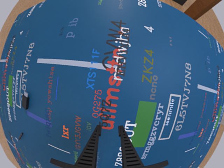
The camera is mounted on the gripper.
[request] Fingertips: closer than 46 cm to the plug?
A. Yes
B. No
[reply] A. Yes
